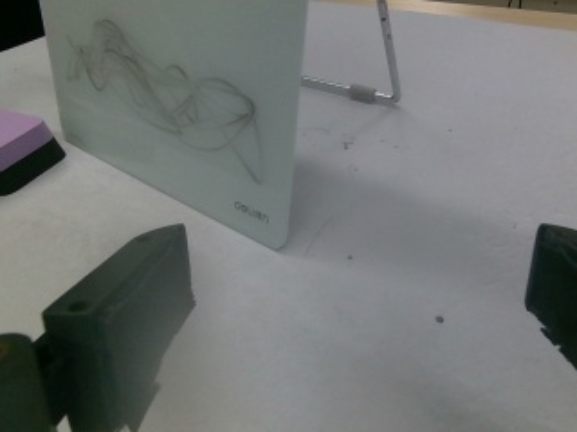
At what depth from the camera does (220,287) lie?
17.3cm

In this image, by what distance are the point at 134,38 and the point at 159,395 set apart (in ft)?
0.553

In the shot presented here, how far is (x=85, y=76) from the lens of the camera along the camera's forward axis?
0.817 ft

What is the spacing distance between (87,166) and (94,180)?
21 millimetres

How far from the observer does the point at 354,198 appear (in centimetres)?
20.1

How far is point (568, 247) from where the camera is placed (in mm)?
72

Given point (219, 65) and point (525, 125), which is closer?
point (219, 65)

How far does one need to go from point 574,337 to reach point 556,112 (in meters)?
0.208

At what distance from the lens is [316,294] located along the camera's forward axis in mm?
162

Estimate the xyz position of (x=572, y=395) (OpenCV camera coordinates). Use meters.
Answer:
(0.090, 0.057, 0.116)

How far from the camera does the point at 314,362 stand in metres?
0.140

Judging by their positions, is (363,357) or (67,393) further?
(363,357)

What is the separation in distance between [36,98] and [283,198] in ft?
1.018

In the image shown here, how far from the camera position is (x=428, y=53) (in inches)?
12.26

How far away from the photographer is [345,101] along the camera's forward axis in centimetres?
27.7

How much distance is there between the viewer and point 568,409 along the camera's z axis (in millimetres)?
113

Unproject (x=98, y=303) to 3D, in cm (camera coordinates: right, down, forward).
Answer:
(-3.0, 1.4, 6.5)

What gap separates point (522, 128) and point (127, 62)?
0.225 metres

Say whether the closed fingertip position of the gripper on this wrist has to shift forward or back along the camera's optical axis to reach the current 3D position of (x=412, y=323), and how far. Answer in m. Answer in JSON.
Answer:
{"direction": "forward", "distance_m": 0.033}

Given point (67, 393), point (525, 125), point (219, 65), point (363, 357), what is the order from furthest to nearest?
point (525, 125)
point (219, 65)
point (363, 357)
point (67, 393)

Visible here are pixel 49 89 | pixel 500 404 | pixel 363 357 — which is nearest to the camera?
pixel 500 404

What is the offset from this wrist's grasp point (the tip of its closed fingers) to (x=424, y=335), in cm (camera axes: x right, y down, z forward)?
(3.1, 3.8, 2.9)

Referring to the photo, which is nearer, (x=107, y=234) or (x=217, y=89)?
(x=217, y=89)

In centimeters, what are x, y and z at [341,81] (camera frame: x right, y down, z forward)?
(4.1, -10.3, 29.8)

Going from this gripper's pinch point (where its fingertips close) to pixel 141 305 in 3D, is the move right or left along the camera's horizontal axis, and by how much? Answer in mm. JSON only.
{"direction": "left", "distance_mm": 45}

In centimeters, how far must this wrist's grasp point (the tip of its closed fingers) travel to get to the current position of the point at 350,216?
8.2

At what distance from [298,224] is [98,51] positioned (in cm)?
15.4
